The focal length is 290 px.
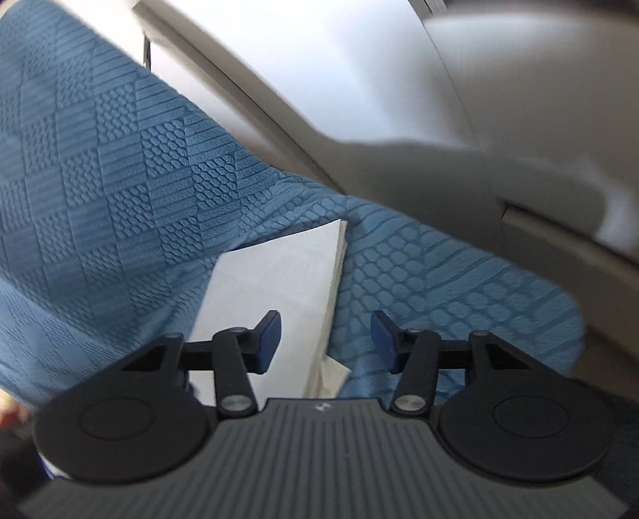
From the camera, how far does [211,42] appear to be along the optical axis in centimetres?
30.2

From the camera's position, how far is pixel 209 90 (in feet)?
1.312

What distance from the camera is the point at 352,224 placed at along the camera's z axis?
0.724 feet

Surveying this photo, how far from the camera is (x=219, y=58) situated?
33.8cm

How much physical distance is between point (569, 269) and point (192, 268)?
44.6 cm

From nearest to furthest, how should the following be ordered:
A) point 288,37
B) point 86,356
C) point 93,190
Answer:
point 288,37 → point 93,190 → point 86,356

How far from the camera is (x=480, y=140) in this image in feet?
0.648

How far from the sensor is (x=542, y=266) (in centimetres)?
27.2

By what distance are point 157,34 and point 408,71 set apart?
38.6cm

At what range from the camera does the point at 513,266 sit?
0.419ft

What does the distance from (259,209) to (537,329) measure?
296 mm

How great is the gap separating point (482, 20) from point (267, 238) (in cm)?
26.2

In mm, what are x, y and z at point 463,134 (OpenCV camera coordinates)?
(114, -94, 207)

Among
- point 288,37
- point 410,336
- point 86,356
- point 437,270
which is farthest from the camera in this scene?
point 86,356

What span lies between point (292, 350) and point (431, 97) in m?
0.213

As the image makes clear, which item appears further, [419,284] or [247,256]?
[247,256]

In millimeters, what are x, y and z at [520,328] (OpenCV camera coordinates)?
(92, 36, 111)

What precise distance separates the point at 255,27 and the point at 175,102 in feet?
0.404

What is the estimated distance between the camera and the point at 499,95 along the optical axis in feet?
0.473

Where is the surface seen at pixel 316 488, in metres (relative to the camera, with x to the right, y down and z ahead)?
(-0.001, 0.038, 0.035)

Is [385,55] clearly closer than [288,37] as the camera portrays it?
Yes

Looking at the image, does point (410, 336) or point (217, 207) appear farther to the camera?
point (217, 207)

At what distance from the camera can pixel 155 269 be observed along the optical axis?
13.55 inches
